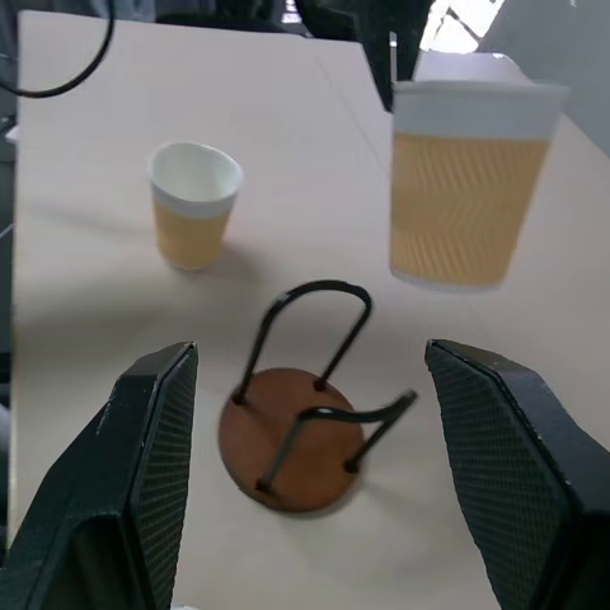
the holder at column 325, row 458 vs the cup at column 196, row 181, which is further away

the cup

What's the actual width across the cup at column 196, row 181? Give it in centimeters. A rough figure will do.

roughly 6cm

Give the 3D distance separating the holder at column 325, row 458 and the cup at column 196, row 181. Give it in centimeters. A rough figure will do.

roughly 24cm

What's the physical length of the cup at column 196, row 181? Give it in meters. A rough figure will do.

roughly 0.10m

